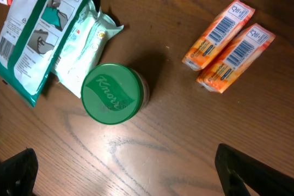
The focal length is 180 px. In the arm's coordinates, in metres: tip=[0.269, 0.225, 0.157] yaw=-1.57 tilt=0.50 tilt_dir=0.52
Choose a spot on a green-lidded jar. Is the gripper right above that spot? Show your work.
Green-lidded jar: at (112, 93)
Where the gripper would land: (152, 121)
Offset right in the picture: about -0.035 m
Offset up in the picture: about 0.038 m
Picture right, in the arm's axes = (cos(yaw), sin(yaw)) = (cos(-1.57), sin(-1.57)) = (0.001, -1.000)
Picture up, in the arm's axes = (-sin(yaw), cos(yaw)) = (1.000, 0.001)
Move = offset right * picture right + offset up * picture up = -0.035 * (0.001, -1.000) + 0.038 * (1.000, 0.001) = (0.038, 0.035) m
Goal = tip + move = (0.269, 0.225) + (0.038, 0.035) = (0.307, 0.260) m
Distance to move = sqrt(0.038^2 + 0.035^2) = 0.052 m
Lined up (within 0.02 m)? 0.052 >= 0.02, so no
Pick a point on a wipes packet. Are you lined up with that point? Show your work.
Wipes packet: at (81, 47)
Where the gripper would land: (152, 121)
Offset right in the picture: about -0.100 m
Offset up in the picture: about 0.107 m
Picture right, in the arm's axes = (cos(yaw), sin(yaw)) = (cos(-1.57), sin(-1.57)) = (0.001, -1.000)
Picture up, in the arm's axes = (-sin(yaw), cos(yaw)) = (1.000, 0.001)
Move = offset right * picture right + offset up * picture up = -0.100 * (0.001, -1.000) + 0.107 * (1.000, 0.001) = (0.107, 0.100) m
Goal = tip + move = (0.269, 0.225) + (0.107, 0.100) = (0.376, 0.325) m
Distance to move = sqrt(0.107^2 + 0.100^2) = 0.146 m
Lined up (within 0.02 m)? 0.146 >= 0.02, so no
